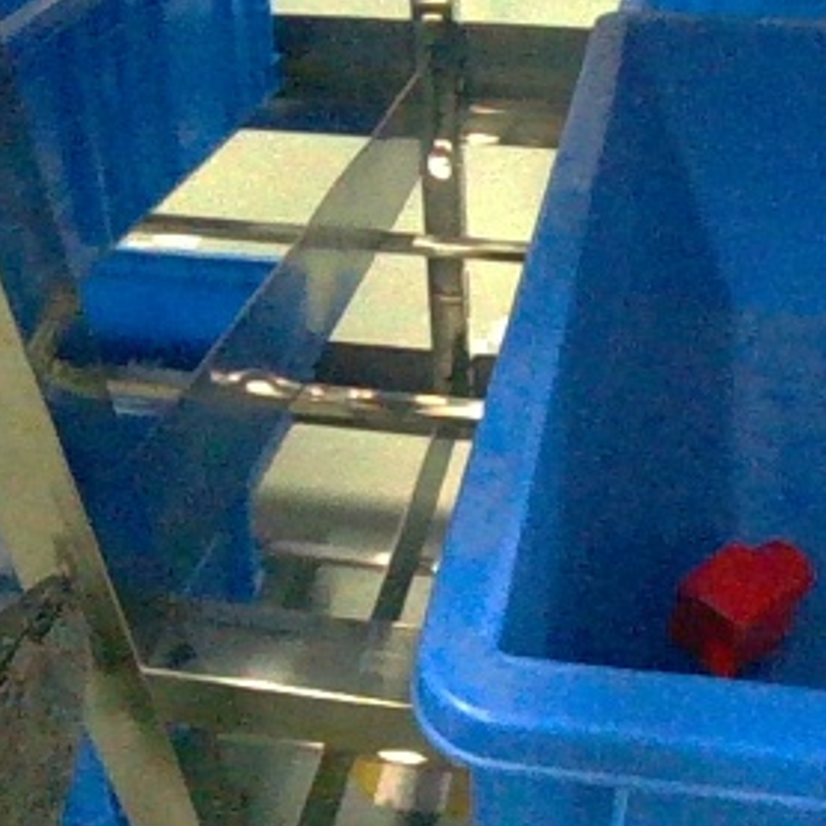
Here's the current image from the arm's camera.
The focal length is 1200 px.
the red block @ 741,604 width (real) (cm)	6.0
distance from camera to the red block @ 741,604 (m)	0.450
